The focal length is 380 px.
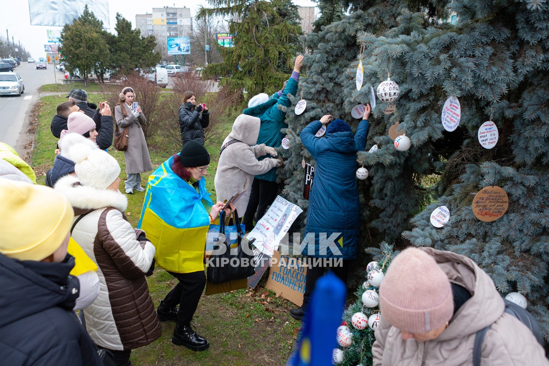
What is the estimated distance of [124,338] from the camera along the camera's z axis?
274 centimetres

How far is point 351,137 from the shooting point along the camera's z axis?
143 inches

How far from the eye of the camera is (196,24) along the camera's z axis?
45.8 meters

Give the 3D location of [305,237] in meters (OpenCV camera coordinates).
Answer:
(0.32, 0.57, 3.93)

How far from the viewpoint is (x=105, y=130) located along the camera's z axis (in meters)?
5.60

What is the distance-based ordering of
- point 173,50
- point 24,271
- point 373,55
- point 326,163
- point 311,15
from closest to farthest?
point 24,271 < point 373,55 < point 326,163 < point 311,15 < point 173,50

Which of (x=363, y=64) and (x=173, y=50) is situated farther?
(x=173, y=50)

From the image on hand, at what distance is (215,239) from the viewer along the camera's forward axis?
351cm

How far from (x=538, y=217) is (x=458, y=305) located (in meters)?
1.18

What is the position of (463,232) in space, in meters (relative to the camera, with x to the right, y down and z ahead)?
(1.35, 0.35, 2.70)

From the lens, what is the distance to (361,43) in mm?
4250

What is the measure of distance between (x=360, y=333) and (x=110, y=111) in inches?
183

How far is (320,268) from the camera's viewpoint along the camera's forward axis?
401cm

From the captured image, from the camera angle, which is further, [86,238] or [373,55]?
[373,55]

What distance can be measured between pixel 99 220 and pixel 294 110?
2874mm

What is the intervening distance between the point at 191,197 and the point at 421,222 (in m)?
1.87

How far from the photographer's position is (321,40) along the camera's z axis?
469 centimetres

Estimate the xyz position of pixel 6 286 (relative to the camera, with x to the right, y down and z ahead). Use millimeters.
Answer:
(-968, 373, 1362)

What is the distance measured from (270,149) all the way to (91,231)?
2.76 meters

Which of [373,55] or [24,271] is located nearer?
[24,271]

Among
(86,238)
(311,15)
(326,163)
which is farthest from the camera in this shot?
(311,15)

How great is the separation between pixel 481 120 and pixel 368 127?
145cm

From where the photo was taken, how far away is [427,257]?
1.49 metres
